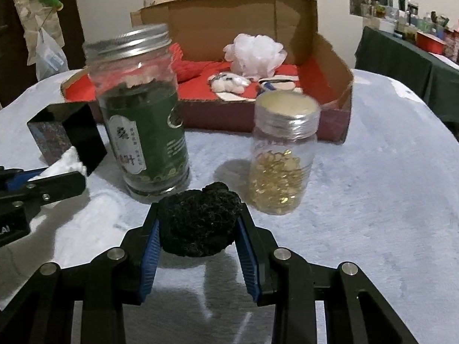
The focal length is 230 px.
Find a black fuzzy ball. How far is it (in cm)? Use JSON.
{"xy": [199, 223], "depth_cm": 10.1}
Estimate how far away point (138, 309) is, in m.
0.109
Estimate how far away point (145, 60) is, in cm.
12.0
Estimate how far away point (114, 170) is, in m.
0.216
